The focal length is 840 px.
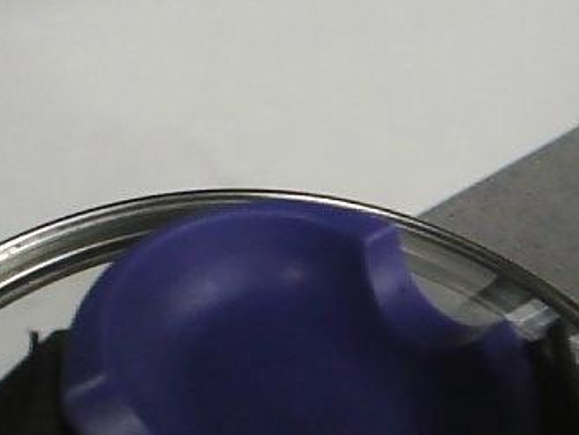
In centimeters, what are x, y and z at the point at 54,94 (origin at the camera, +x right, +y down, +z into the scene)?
(-10.9, -5.7, 39.2)

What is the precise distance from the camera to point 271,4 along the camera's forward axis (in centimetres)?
44.8

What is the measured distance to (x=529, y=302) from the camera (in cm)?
20.3

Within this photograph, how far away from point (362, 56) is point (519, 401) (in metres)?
0.424

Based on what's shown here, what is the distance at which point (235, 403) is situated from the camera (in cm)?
10.8

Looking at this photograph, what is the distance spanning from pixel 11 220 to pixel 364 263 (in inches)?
12.74

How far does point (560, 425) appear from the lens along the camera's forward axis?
93mm

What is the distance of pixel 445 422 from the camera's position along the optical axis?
0.104 metres

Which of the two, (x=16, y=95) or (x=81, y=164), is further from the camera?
(x=81, y=164)

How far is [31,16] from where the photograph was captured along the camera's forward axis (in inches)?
14.52

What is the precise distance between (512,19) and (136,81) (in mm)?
295

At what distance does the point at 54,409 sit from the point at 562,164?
60.6cm

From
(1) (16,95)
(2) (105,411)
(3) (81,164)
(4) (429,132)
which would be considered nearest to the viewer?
(2) (105,411)

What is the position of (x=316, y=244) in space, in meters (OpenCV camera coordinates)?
(0.004, 0.004, 0.118)

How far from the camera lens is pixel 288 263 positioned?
0.119 metres

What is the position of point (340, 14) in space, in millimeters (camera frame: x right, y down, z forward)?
(29, -117, 481)

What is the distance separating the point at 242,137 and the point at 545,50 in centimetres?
27.6

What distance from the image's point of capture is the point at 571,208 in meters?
0.605

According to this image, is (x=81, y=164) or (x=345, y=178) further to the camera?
(x=345, y=178)

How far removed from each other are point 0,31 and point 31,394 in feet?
1.003

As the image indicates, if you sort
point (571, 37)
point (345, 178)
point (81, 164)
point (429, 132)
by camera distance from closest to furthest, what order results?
point (81, 164)
point (345, 178)
point (429, 132)
point (571, 37)

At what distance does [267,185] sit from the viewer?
1.652 ft

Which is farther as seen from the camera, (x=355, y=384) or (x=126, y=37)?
(x=126, y=37)
